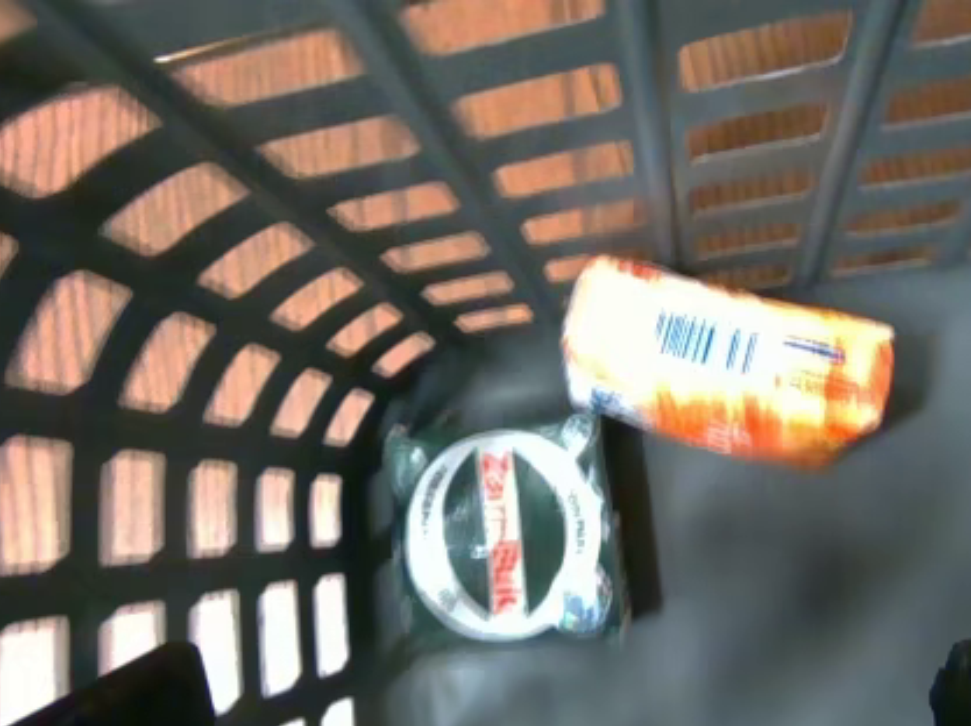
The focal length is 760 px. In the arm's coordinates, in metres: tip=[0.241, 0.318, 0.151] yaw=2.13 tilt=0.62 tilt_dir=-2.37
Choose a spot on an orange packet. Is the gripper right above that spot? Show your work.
Orange packet: at (741, 373)
Spot straight below the gripper: (620, 606)
Gap right in the image ≈ 0.030 m
Gap up in the image ≈ 0.056 m
Image right, in the arm's axes = (cos(yaw), sin(yaw)) = (cos(2.13), sin(2.13)) = (-0.531, 0.848)
Image up, in the arm's axes = (-sin(yaw), cos(yaw)) = (-0.848, -0.531)
Move = gap right × image right + gap up × image up = 0.030 × (-0.531, 0.848) + 0.056 × (-0.848, -0.531) = (-0.063, -0.004) m
New position = tip + move = (0.241, 0.318) + (-0.063, -0.004) = (0.178, 0.314) m
Distance to move = √((-0.063)² + (-0.004)²) = 0.063 m
Lined up (within 0.02 m)? 0.063 ≥ 0.02, so no
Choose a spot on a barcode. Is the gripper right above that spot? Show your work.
Barcode: at (695, 340)
Spot straight below the gripper: (620, 606)
Gap right in the image ≈ 0.020 m
Gap up in the image ≈ 0.063 m
Image right, in the arm's axes = (cos(yaw), sin(yaw)) = (cos(2.13), sin(2.13)) = (-0.531, 0.848)
Image up, in the arm's axes = (-sin(yaw), cos(yaw)) = (-0.848, -0.531)
Move = gap right × image right + gap up × image up = 0.020 × (-0.531, 0.848) + 0.063 × (-0.848, -0.531) = (-0.064, -0.016) m
New position = tip + move = (0.241, 0.318) + (-0.064, -0.016) = (0.177, 0.302) m
Distance to move = √((-0.064)² + (-0.016)²) = 0.066 m
Lined up (within 0.02 m)? 0.066 ≥ 0.02, so no
